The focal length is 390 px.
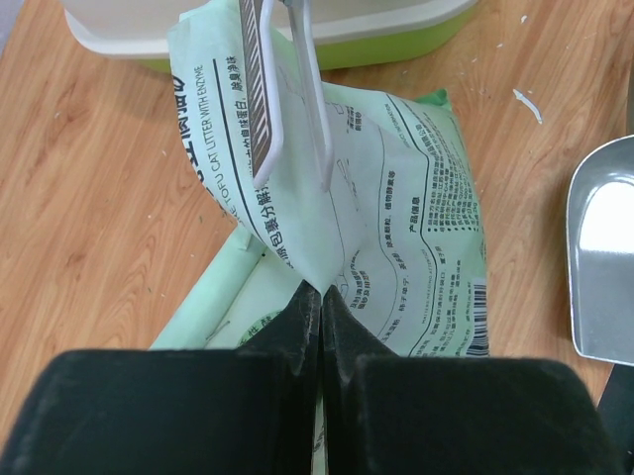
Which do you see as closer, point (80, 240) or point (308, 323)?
point (308, 323)

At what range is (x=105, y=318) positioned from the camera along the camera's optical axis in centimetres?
37.7

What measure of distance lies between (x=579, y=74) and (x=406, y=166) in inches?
7.69

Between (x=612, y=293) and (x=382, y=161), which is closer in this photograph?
(x=382, y=161)

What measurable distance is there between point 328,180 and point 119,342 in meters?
0.332

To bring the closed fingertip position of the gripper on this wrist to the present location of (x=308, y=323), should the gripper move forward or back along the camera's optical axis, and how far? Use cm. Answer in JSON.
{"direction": "back", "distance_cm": 5.2}

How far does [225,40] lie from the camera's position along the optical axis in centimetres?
14.4

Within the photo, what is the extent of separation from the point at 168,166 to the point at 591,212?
1.179 feet

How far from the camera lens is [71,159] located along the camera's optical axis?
0.418 metres

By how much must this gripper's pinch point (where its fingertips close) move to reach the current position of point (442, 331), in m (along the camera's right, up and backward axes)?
(0.059, -0.026, -0.041)

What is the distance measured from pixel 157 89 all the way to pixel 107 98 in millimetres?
65

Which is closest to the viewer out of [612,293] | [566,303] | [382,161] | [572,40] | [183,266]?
[382,161]

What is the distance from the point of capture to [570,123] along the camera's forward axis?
0.915 ft

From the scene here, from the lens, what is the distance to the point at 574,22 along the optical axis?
287 millimetres

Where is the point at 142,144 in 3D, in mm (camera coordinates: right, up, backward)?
(-185, 98, -392)

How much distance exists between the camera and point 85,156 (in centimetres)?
41.3

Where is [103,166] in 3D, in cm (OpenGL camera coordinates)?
(-23.1, 7.8, -40.3)

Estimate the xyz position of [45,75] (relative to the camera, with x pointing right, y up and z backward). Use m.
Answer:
(-0.326, 0.194, -0.448)

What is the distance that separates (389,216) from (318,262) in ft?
0.219

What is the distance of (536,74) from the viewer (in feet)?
0.951

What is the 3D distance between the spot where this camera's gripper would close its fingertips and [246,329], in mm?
36

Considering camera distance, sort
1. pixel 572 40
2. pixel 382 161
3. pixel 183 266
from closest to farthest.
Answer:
1. pixel 382 161
2. pixel 572 40
3. pixel 183 266

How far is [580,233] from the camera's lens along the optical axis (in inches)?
10.21

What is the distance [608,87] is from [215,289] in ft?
0.996

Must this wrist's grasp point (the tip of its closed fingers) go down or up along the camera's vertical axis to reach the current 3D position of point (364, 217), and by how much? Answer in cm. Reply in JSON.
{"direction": "up", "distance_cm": 2.9}

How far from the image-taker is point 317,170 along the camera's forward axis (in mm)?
132

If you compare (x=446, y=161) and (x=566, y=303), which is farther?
(x=566, y=303)
